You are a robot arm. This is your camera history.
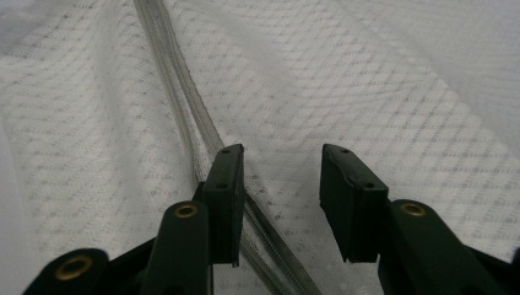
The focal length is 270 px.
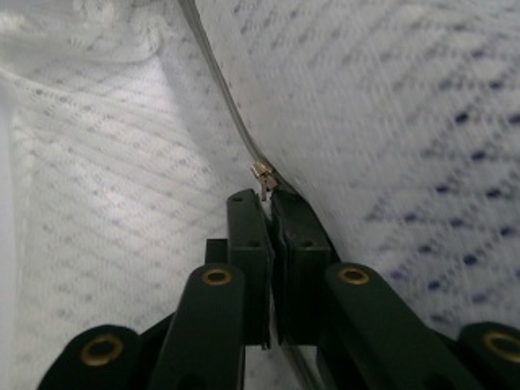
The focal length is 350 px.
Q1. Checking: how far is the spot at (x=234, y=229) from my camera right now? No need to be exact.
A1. 3 inches

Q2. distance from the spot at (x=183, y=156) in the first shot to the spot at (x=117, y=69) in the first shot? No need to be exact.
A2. 3 inches

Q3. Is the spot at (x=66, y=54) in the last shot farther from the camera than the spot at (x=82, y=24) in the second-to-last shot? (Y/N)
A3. N

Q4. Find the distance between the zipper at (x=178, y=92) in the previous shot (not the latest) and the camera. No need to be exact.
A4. 6 inches

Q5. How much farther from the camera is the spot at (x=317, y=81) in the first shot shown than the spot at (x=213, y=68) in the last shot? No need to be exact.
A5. 2 inches

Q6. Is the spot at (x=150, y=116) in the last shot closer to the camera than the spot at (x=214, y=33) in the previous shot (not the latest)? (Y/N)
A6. Y

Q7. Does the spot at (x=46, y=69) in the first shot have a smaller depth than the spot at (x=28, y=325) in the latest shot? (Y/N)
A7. N

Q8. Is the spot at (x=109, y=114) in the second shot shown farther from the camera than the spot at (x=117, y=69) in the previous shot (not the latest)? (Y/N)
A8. N

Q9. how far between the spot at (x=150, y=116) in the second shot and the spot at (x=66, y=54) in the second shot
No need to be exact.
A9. 2 inches

